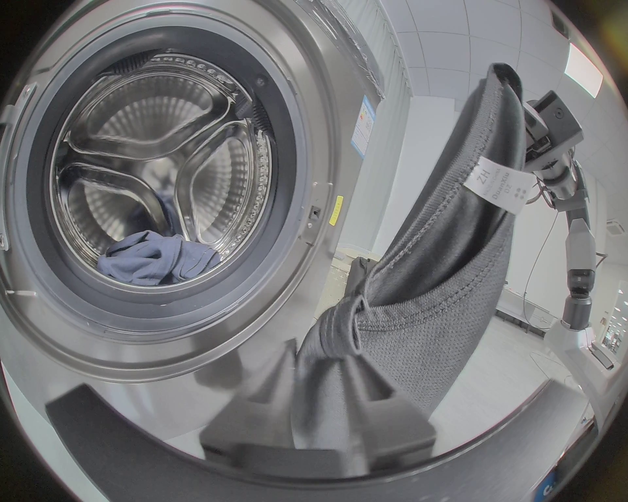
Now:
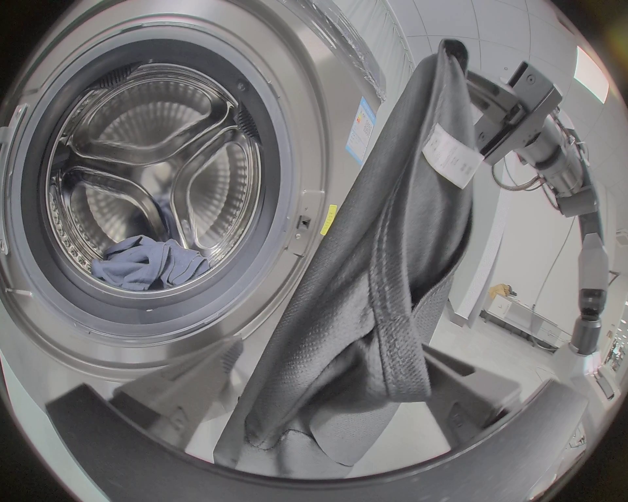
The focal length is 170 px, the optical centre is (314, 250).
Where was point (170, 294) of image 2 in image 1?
[185, 287]
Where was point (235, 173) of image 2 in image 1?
[235, 169]
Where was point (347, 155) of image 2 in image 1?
[352, 149]
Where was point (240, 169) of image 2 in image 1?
[239, 164]
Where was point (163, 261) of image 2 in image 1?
[176, 254]
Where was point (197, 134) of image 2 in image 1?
[199, 130]
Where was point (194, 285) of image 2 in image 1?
[208, 277]
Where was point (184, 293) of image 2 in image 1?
[198, 285]
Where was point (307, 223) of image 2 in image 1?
[317, 213]
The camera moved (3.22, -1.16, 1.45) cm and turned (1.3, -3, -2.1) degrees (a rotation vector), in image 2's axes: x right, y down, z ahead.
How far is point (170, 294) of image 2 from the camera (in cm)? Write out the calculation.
Same point in image 1: (185, 287)
Lens distortion: too large to triangulate
Depth by eye ≈ 19.5 cm
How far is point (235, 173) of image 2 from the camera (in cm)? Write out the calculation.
Same point in image 1: (235, 169)
Lens distortion: too large to triangulate
Depth by eye ≈ 42.5 cm
